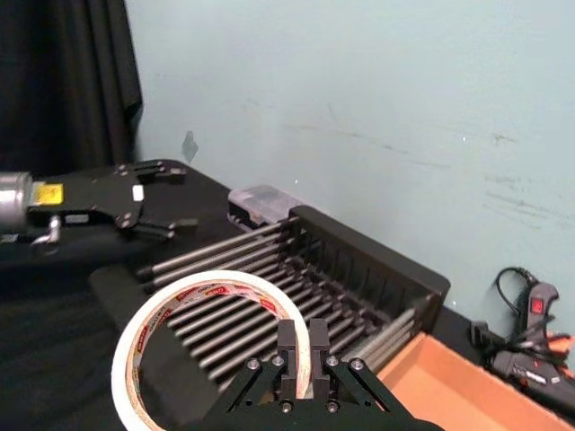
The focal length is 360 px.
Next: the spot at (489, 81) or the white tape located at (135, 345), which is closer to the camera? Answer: The white tape located at (135, 345).
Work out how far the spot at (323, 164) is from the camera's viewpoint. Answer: Around 54.6 cm.
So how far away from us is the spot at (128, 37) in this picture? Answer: Around 88.6 cm.
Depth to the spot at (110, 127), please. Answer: Around 92.8 cm.
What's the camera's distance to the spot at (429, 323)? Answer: Around 34.6 cm.
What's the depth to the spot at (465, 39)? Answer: Around 36.1 cm.
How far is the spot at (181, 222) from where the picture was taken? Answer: Around 35.7 cm.
